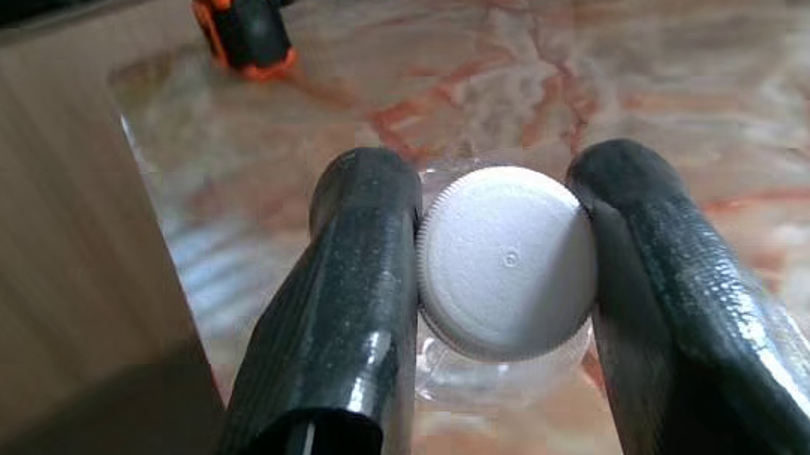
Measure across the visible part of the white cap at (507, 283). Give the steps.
Physical size: about 2.8 cm
Opposite edges: (499, 166), (513, 359)
Apparent size = sqrt((513 - 499)^2 + (359 - 166)^2) = 194 px
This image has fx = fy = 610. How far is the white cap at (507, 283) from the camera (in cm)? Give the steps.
Distance = focal length * physical size / apparent size = 610 * 2.8 / 194 = 8.8 cm
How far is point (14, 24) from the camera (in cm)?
87.6
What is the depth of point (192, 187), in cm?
44.1
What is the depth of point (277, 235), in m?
0.375
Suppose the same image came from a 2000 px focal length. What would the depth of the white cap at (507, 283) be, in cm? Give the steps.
Distance = focal length * physical size / apparent size = 2000 * 2.8 / 194 = 28.9 cm
